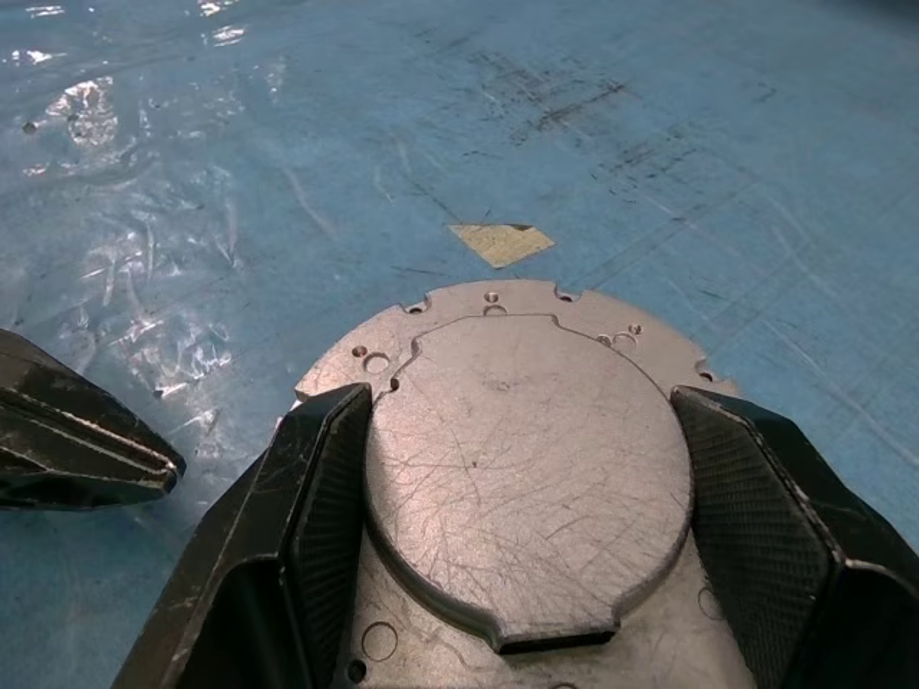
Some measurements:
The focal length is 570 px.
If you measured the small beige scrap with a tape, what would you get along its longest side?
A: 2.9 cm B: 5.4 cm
A

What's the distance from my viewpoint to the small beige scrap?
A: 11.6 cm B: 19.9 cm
B

